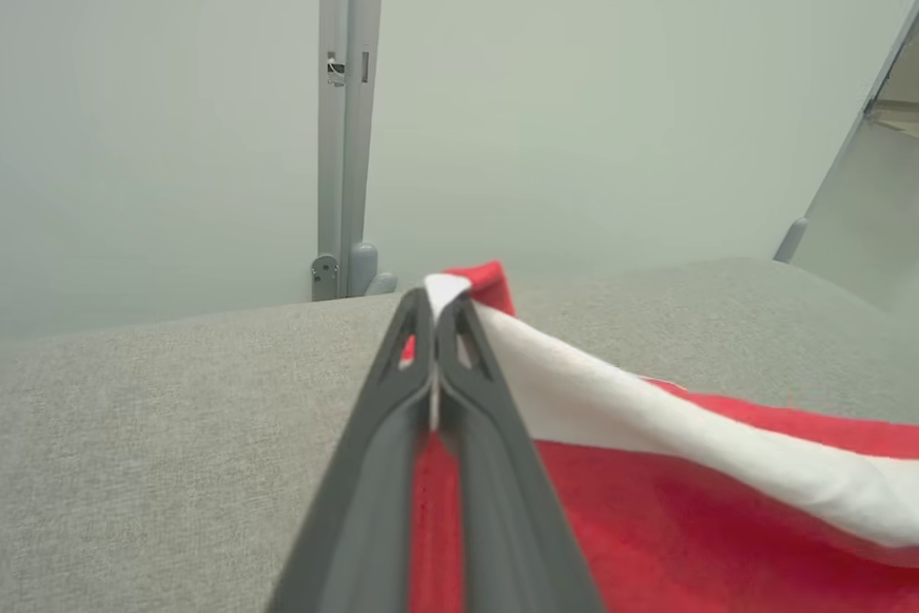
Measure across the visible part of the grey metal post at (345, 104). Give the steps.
True size ≈ 6.7 cm
Edges: (318, 104), (372, 105)
Apparent size = √((372 - 318)² + (105 - 104)²) = 54 px
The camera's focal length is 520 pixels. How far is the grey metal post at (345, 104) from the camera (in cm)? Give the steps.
Distance from the camera = focal length · true size / apparent size = 520 · 6.7 / 54 = 64.5 cm
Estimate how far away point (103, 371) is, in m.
0.320
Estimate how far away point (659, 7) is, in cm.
70.4
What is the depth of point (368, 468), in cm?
6.7
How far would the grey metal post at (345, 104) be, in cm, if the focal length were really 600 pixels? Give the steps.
Distance from the camera = focal length · true size / apparent size = 600 · 6.7 / 54 = 74.4 cm
